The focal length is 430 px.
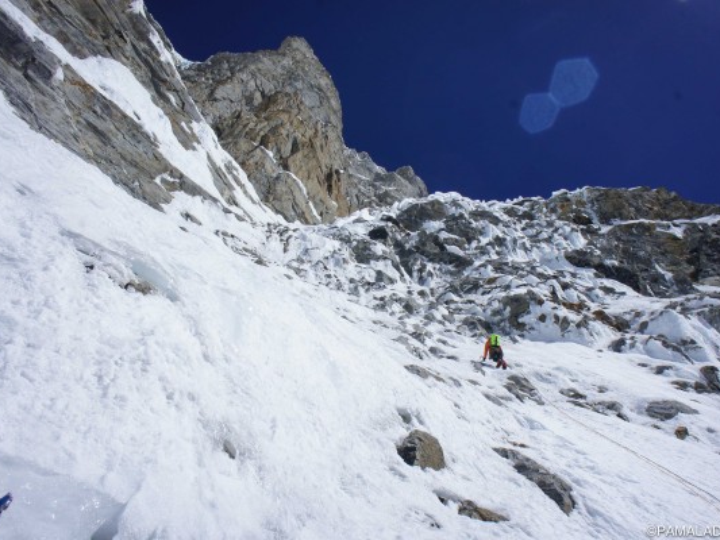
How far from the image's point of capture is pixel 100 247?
9.19 metres

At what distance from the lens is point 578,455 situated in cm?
1404

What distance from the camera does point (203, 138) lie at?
50.8 m

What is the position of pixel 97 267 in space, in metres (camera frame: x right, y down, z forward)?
(-5.20, -0.04, 8.55)

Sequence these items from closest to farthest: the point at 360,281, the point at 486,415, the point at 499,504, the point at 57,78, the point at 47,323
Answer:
the point at 47,323 → the point at 499,504 → the point at 486,415 → the point at 57,78 → the point at 360,281

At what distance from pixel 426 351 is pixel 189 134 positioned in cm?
3734

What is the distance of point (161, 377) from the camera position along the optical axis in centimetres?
732

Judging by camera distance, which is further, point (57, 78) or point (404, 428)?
point (57, 78)

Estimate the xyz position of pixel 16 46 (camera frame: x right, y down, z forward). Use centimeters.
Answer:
(-1783, -1163, 2244)

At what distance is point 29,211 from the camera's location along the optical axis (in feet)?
29.0

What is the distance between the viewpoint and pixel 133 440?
6022mm

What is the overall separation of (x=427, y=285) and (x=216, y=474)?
50.2m

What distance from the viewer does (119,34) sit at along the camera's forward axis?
140 ft

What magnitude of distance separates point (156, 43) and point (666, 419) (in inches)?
2450

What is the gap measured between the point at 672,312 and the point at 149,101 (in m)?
53.0

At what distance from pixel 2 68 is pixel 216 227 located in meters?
17.1

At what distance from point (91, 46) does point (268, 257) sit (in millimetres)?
21918

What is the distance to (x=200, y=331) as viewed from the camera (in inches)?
357

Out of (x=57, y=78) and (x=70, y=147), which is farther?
(x=57, y=78)

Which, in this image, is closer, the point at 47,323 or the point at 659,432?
the point at 47,323

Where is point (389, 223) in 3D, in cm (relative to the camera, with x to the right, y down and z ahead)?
(467, -728, 6664)

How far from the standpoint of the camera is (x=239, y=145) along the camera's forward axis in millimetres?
71169

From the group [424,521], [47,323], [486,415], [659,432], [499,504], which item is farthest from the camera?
[659,432]
